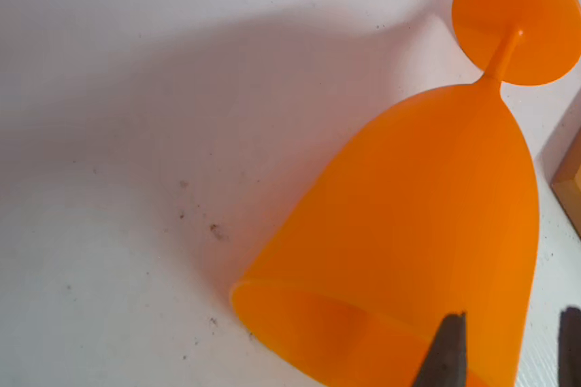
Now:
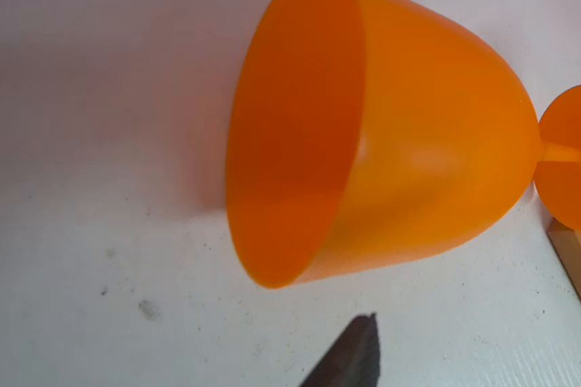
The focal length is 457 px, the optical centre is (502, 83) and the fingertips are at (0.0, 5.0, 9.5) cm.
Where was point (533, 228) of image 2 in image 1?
[536, 180]
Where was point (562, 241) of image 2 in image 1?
[564, 190]
